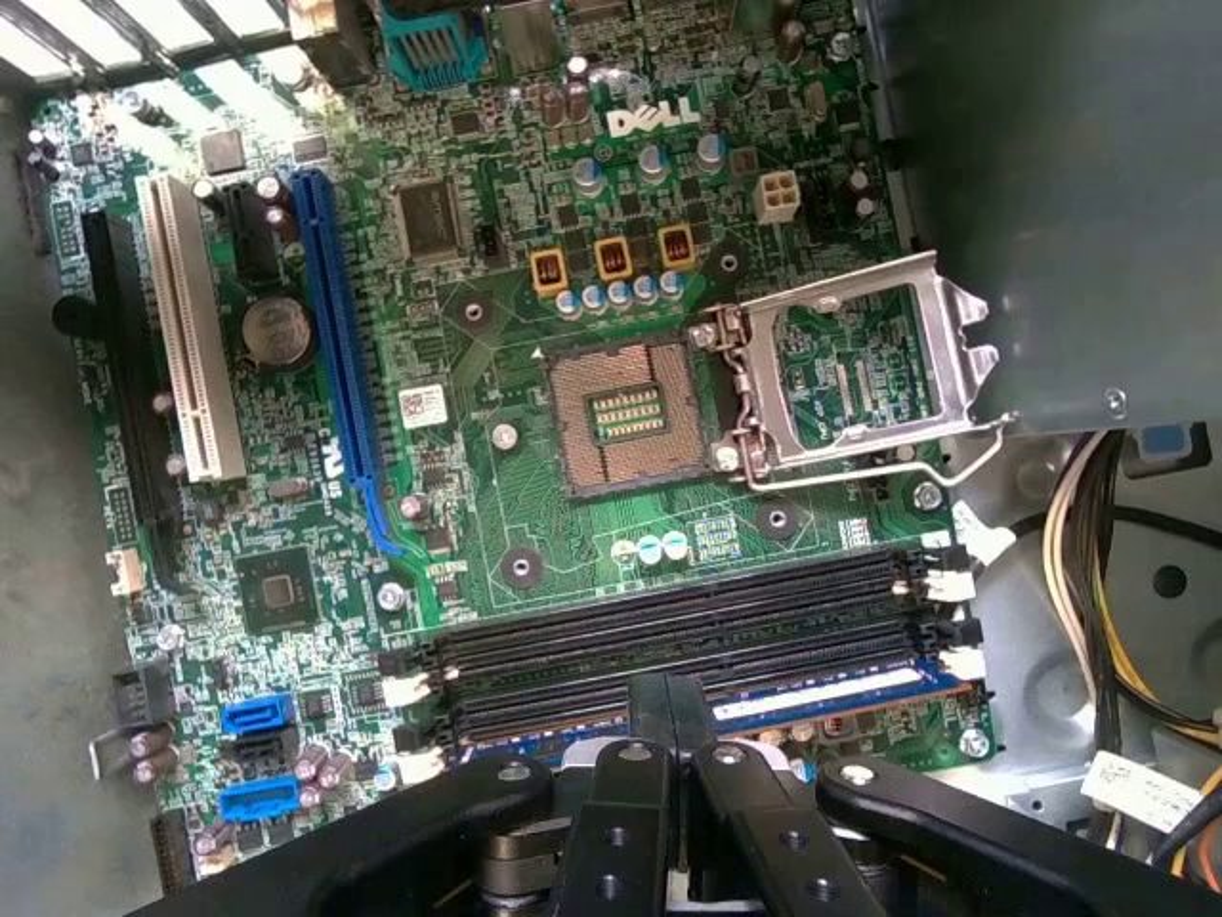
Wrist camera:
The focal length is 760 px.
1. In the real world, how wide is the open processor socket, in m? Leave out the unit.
0.040
